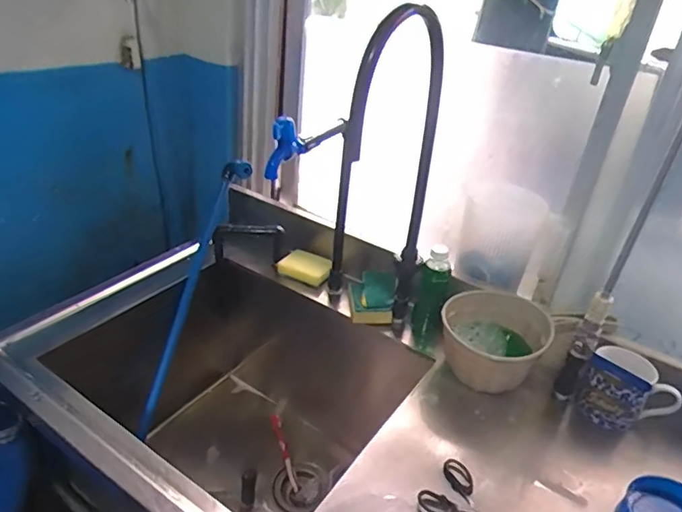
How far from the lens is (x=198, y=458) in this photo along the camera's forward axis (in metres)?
1.091

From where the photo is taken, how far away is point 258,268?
1.114m

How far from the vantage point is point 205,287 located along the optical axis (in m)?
1.092

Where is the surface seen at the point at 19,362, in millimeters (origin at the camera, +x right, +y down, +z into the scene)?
(-506, 168, 816)

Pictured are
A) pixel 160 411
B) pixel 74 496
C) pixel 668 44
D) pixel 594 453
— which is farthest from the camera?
pixel 160 411

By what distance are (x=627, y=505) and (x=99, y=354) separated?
840mm

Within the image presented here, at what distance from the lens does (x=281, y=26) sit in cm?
112.6

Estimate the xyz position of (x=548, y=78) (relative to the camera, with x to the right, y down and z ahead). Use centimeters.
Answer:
(35.0, -29.9, 87.3)

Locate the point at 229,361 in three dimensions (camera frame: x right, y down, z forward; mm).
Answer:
(-264, 251, 1232)

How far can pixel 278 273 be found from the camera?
1.070 metres

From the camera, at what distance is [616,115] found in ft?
2.668

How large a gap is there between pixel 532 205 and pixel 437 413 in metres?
0.396

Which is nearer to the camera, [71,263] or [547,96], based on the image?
[547,96]

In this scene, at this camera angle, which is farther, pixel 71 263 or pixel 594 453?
pixel 71 263

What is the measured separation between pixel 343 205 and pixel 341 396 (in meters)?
0.577

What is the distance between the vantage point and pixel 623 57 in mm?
781

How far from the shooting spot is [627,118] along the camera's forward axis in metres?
0.810

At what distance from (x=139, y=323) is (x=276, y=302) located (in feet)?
1.063

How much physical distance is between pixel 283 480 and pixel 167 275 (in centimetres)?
49.2

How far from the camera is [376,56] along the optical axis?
0.620 meters

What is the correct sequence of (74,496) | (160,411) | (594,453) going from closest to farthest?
(594,453)
(74,496)
(160,411)

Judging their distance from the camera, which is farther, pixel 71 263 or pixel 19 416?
pixel 71 263

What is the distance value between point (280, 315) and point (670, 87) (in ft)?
2.833
